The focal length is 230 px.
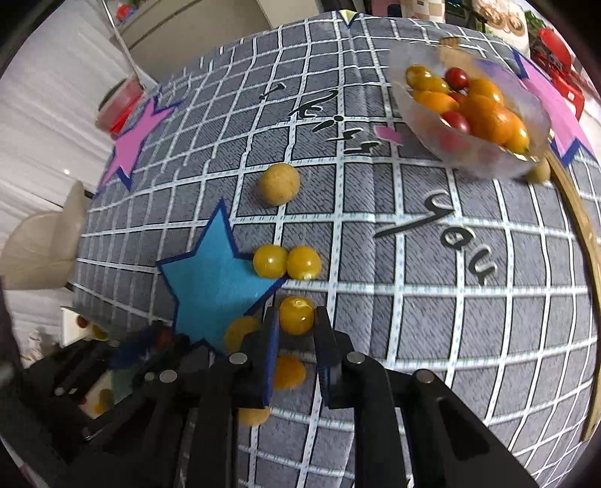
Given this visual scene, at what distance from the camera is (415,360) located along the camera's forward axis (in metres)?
0.11

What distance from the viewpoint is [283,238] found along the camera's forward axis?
15.3 centimetres

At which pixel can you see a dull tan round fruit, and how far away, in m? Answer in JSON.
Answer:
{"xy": [278, 184], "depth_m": 0.139}

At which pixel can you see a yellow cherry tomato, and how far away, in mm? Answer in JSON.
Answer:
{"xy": [297, 315], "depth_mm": 114}

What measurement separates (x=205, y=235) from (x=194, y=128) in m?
0.15

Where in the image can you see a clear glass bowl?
[424, 124]

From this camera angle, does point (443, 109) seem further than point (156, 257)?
No

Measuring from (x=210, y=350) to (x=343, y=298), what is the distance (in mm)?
103

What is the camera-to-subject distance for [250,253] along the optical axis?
0.16m

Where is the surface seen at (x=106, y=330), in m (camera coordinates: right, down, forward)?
(-0.181, 0.071, 0.157)

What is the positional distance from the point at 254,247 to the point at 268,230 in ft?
0.05

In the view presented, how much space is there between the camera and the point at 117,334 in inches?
6.62

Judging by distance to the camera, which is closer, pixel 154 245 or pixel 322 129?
pixel 322 129

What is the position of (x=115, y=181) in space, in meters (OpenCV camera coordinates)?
(-0.284, -0.119, 0.270)

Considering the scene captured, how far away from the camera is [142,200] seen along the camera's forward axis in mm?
221

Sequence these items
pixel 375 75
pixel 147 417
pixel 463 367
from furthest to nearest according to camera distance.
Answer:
pixel 375 75
pixel 463 367
pixel 147 417

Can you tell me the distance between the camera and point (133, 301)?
19.2cm

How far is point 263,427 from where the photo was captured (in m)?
0.13

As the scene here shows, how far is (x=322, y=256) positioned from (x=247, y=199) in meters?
0.07

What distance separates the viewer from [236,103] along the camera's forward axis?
21.0cm
